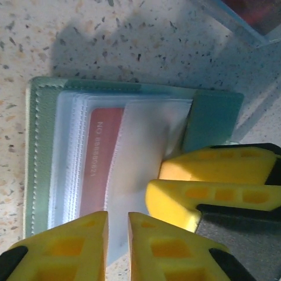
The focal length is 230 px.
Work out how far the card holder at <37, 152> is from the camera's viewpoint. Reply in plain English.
The card holder at <37, 152> is at a depth of 9.4 cm.
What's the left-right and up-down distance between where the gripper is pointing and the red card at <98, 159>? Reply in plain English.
The horizontal and vertical correction to target the red card at <98, 159> is 1.0 cm left and 1.6 cm up.
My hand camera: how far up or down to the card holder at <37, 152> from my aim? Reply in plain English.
The TCP, moving up or down in the tool frame to center on the card holder at <37, 152>, needs to go 2.5 cm up.
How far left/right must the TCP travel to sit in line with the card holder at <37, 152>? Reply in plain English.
The side-to-side move that centers the gripper on the card holder at <37, 152> is 3.3 cm left.
